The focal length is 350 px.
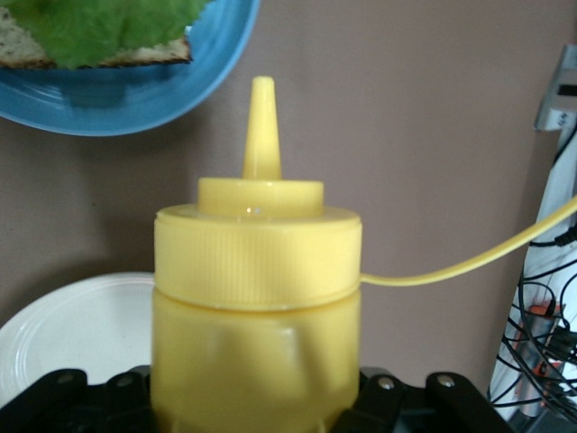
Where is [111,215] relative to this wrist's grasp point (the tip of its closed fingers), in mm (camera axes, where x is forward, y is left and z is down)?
(86, 119, -62)

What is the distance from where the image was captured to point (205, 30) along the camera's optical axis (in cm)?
22.1

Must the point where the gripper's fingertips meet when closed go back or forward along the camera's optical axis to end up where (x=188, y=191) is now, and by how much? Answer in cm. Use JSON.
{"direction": "forward", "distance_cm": 9.8}

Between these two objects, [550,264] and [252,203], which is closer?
[252,203]

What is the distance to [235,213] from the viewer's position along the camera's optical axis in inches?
3.19

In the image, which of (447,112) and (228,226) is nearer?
(228,226)

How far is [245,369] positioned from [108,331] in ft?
0.82

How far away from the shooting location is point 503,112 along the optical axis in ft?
1.09

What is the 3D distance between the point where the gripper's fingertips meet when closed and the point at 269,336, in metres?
0.09

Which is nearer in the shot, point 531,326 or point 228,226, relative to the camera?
point 228,226

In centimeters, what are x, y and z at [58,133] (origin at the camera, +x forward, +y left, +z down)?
(22.1, 14.9, -5.4)

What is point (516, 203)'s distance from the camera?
391 mm

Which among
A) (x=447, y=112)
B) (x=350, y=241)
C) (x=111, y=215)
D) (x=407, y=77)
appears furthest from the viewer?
(x=447, y=112)

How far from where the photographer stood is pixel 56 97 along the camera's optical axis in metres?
0.21

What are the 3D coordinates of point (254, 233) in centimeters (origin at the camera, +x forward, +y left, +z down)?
(7.3, 0.8, 0.3)

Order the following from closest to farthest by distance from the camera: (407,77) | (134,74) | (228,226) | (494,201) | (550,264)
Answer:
1. (228,226)
2. (134,74)
3. (407,77)
4. (494,201)
5. (550,264)

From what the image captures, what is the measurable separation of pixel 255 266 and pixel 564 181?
18.71 inches

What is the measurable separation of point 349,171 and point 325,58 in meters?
0.09

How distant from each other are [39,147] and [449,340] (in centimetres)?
48.1

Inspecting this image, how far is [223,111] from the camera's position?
0.816 ft

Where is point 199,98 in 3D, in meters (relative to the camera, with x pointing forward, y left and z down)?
(0.216, 0.057, -0.074)

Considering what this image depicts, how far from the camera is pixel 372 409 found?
0.316 feet

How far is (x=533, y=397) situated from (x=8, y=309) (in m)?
0.67

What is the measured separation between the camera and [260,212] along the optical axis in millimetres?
81

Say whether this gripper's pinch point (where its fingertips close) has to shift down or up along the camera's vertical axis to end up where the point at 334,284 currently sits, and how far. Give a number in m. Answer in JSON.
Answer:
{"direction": "up", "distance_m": 0.043}

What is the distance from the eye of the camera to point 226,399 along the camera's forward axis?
7.9cm

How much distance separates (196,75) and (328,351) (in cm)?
19.7
